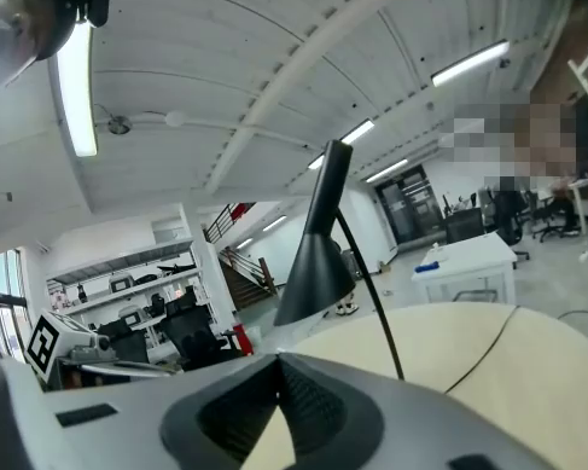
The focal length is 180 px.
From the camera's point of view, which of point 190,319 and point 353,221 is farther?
point 353,221

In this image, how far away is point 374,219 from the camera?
487.3cm

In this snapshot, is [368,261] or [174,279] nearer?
[174,279]

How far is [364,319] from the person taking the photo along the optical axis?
2.341 feet

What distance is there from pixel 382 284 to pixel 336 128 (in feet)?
9.475

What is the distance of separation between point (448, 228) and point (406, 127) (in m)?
2.476

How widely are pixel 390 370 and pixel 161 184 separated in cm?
315.0

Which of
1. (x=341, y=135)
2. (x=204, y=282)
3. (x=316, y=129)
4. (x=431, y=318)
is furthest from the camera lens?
(x=341, y=135)

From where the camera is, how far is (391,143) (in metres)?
3.717

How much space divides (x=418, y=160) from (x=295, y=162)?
11.549 ft

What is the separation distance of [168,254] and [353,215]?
12.909ft

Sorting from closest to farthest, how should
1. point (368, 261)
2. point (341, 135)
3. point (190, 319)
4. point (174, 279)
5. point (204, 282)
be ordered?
point (190, 319) → point (174, 279) → point (204, 282) → point (341, 135) → point (368, 261)

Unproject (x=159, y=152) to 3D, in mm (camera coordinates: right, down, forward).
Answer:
(-1553, -1038, 1799)

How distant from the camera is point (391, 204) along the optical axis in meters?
4.745

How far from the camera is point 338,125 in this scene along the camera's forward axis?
2674 mm

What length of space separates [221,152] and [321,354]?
2.615m

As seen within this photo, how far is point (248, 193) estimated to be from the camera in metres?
3.552

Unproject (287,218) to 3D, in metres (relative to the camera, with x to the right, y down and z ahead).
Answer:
(-0.152, -0.438, 4.692)

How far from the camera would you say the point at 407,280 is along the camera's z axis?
9.676 feet

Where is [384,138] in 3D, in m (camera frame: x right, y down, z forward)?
(1.853, -2.025, 3.444)

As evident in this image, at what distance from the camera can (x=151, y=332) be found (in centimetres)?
196.5

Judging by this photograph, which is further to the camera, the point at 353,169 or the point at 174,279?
the point at 353,169

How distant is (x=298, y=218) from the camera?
4556mm
